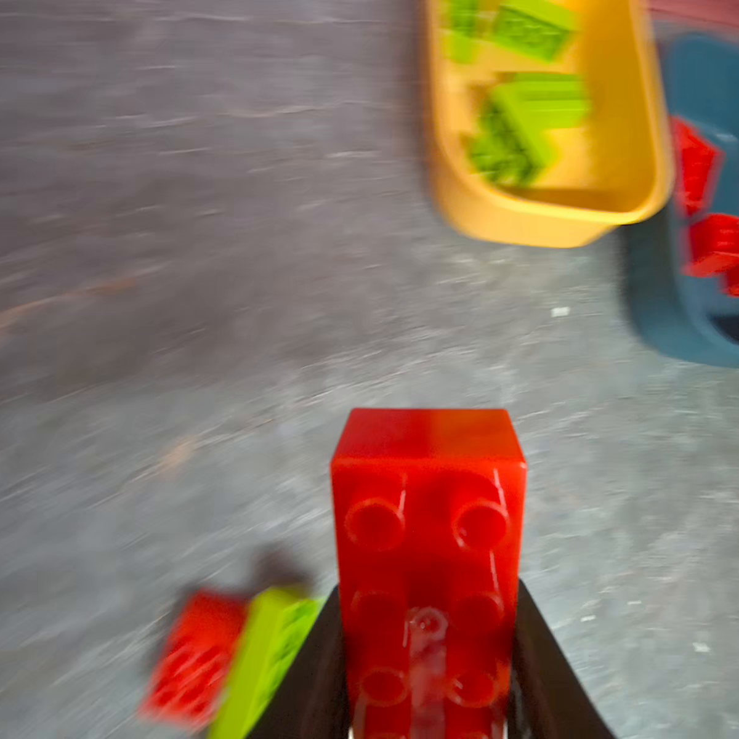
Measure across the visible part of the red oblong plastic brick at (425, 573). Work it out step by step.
True size ≈ 3.0 cm
Edge pixels: (339, 573), (516, 573)
Size in pixels = 516 − 339 = 177 px
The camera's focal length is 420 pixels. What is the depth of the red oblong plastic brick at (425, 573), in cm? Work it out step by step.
Depth = focal length × true size / size in pixels = 420 × 3.0 / 177 = 7.1 cm
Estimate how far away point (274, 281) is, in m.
0.267
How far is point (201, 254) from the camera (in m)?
0.258
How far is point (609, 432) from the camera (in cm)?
31.1
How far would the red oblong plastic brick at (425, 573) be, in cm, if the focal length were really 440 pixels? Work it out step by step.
Depth = focal length × true size / size in pixels = 440 × 3.0 / 177 = 7.5 cm
